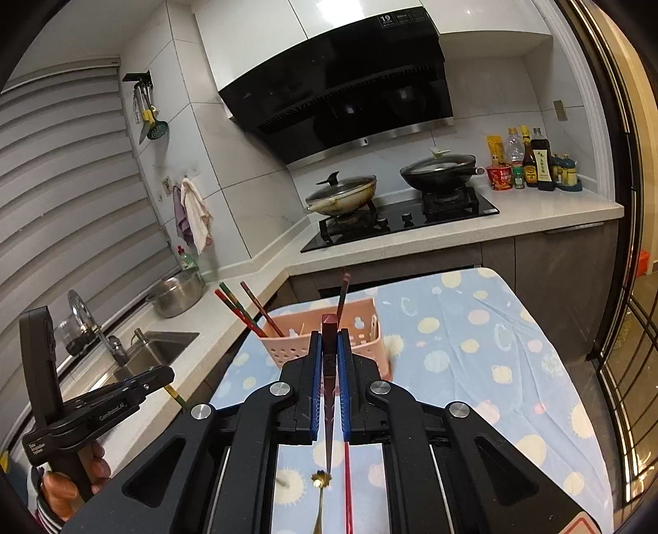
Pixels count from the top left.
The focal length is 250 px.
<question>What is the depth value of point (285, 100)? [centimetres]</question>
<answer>roughly 84.2 cm</answer>
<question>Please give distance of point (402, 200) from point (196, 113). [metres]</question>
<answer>roughly 1.041 m</answer>
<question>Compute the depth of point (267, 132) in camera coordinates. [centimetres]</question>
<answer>roughly 106.0 cm</answer>
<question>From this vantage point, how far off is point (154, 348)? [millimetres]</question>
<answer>roughly 765 mm</answer>
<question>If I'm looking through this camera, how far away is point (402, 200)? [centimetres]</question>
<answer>roughly 122.5 cm</answer>
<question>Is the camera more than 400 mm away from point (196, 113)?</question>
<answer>yes</answer>
